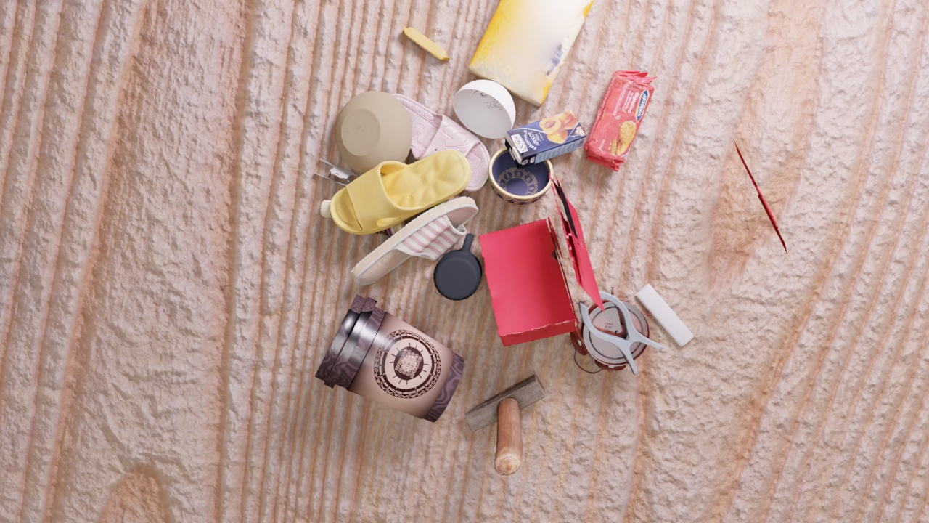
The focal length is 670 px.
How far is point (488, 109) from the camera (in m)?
1.138
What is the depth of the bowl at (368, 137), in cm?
117.5
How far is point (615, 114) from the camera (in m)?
1.118
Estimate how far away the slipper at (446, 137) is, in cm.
118.9
